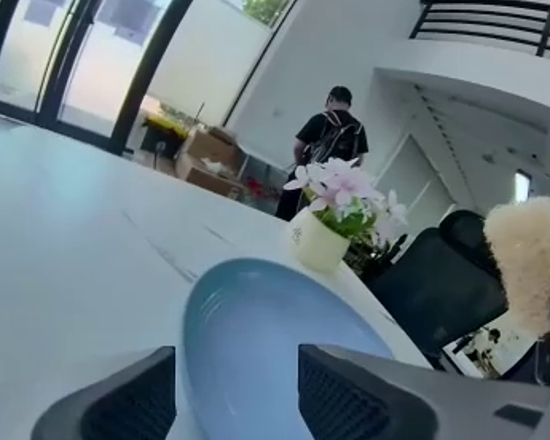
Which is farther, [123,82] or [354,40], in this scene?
[354,40]

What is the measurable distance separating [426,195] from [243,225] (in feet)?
16.942

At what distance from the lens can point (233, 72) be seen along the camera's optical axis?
2.328 metres

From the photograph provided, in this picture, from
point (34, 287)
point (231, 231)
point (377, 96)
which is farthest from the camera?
point (377, 96)

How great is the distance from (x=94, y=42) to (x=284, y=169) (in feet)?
7.306

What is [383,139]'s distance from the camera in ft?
10.723

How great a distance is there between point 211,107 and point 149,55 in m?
0.834

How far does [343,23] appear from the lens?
7.332 feet

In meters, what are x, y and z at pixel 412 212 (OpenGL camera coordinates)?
(2.751, 0.158, -4.603)

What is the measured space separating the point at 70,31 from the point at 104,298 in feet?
9.190

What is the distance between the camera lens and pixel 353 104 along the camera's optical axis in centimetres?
277.5

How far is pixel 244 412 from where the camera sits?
141 mm

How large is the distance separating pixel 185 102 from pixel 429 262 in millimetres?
2499

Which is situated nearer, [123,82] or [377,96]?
[123,82]

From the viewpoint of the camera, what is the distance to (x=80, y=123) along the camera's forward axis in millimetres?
1896

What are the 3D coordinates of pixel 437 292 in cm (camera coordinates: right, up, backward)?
(62.8, -26.8, -82.9)

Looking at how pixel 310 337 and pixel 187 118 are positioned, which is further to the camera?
pixel 187 118

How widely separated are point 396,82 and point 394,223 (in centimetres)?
337.5

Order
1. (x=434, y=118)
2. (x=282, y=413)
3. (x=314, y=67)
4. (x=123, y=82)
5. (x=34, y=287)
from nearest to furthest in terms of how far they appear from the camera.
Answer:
(x=34, y=287), (x=282, y=413), (x=123, y=82), (x=314, y=67), (x=434, y=118)

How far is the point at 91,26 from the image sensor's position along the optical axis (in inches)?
59.16

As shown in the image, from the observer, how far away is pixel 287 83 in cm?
235.0

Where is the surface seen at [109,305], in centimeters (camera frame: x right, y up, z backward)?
(-12.3, -6.4, -14.8)

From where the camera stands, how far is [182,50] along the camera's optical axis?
200.9 centimetres
